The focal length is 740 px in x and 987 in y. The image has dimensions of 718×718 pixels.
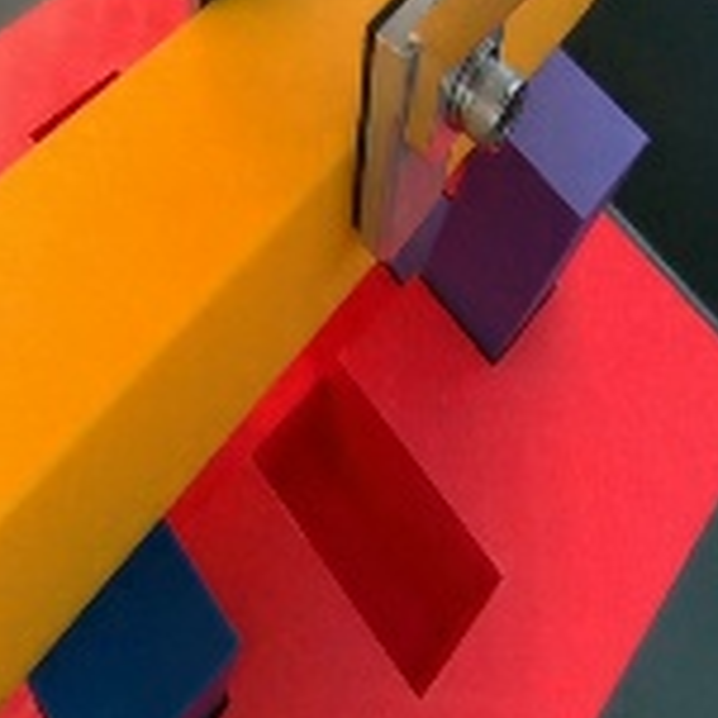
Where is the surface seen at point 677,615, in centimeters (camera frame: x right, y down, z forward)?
(10.7, 6.5, 27.1)

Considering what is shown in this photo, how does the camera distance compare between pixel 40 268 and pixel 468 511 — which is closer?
pixel 40 268

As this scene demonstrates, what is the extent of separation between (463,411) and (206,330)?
120 millimetres

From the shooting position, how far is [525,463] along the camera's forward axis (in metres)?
0.214

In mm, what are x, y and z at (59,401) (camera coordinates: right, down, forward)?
(-39, 4, 94)

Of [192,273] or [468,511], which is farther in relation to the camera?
[468,511]

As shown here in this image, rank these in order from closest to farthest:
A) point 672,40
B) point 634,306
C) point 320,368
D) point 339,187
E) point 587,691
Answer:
point 339,187 → point 587,691 → point 320,368 → point 634,306 → point 672,40

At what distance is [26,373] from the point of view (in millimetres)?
95

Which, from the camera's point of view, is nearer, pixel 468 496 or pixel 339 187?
pixel 339 187

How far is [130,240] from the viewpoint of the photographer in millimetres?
106

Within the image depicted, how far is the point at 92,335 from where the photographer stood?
9.9 cm

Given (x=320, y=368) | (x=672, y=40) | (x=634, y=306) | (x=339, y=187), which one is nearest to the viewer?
(x=339, y=187)

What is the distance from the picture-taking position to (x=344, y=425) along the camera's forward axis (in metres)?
0.228

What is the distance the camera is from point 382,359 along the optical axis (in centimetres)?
21.6

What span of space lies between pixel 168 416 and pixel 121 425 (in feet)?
0.039

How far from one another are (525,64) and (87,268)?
11.5 cm

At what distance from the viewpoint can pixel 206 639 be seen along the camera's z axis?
0.419 ft

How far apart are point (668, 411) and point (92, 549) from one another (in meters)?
0.177

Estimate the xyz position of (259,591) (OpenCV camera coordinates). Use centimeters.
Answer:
(-2.5, 4.3, 18.5)

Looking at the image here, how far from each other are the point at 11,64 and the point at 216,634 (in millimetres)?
166

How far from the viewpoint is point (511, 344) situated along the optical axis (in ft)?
0.739

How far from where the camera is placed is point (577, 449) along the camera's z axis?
0.219 metres
